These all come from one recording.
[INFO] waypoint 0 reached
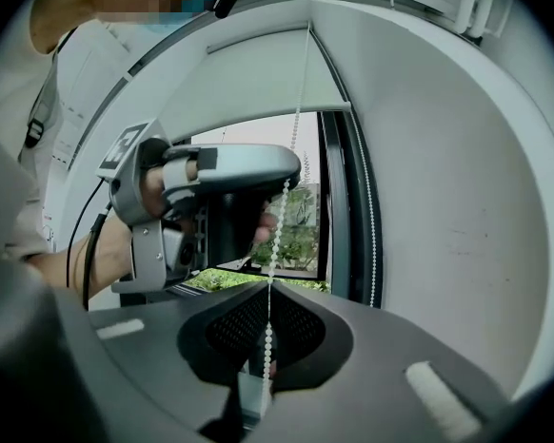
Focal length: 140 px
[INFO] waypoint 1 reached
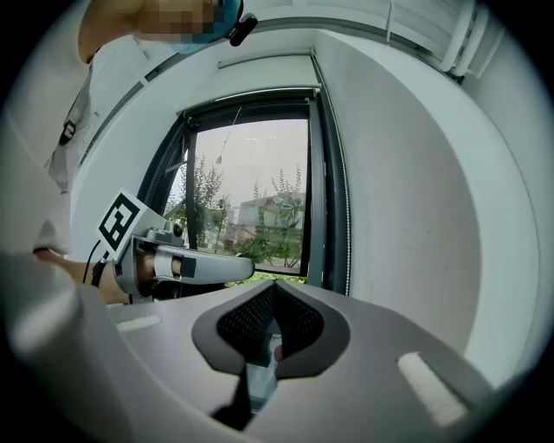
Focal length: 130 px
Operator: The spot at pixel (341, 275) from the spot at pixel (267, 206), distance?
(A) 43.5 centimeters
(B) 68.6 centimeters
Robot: (A) 43.5 centimeters
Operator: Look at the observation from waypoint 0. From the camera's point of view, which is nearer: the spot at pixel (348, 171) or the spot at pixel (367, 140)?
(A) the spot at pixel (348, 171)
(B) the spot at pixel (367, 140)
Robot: (B) the spot at pixel (367, 140)
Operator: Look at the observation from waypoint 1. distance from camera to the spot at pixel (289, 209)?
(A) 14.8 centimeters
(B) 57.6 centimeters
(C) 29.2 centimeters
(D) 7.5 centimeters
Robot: (B) 57.6 centimeters
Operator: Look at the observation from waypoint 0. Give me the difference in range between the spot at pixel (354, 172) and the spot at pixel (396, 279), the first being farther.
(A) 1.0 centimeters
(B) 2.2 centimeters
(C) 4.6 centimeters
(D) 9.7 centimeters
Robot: (D) 9.7 centimeters
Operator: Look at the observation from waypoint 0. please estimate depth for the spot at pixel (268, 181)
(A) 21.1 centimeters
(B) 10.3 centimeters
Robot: (B) 10.3 centimeters
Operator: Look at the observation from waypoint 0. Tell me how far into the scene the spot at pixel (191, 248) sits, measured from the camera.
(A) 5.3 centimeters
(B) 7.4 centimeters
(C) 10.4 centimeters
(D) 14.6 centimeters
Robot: (C) 10.4 centimeters
